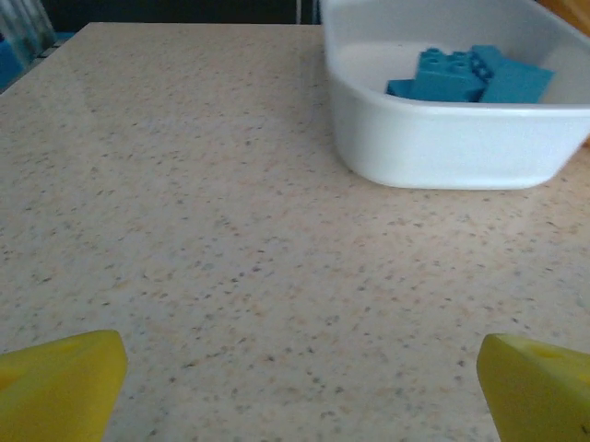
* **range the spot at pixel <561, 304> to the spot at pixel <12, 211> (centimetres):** 29.9
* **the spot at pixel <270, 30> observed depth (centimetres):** 40.9
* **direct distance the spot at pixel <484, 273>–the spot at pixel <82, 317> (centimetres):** 19.5
